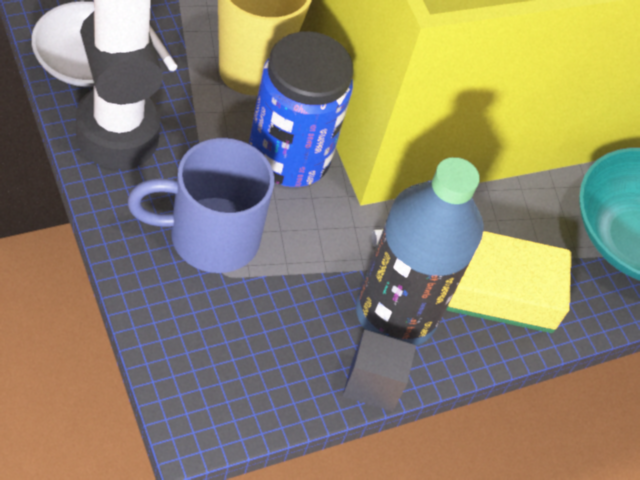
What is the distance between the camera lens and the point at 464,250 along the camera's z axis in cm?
83.9

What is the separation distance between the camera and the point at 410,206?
0.837 meters

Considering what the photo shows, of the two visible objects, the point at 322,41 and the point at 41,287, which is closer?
the point at 322,41

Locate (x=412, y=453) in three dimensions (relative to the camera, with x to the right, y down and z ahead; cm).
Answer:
(14.7, 34.0, 187.5)

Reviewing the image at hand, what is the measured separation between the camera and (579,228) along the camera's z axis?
3.418ft

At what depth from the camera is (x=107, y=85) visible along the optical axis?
90.4 cm

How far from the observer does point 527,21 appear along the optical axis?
86.9cm

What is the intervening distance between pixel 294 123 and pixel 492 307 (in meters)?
0.219

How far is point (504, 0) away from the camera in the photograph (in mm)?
1181

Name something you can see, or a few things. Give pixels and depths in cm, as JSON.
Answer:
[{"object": "sponge", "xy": [515, 283], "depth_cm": 95.0}, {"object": "bottle", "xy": [422, 255], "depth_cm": 83.6}]

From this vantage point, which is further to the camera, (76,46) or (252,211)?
(76,46)

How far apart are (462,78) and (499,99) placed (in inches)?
2.20

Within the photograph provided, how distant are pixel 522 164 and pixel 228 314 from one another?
30.5 centimetres

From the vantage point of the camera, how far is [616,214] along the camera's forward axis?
1.052 metres

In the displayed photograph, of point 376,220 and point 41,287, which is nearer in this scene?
point 376,220

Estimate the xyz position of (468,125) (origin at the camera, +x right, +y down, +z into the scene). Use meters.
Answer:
(0.121, -0.094, 0.964)

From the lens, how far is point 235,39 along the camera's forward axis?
0.999 meters

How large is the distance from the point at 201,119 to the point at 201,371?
0.810 feet
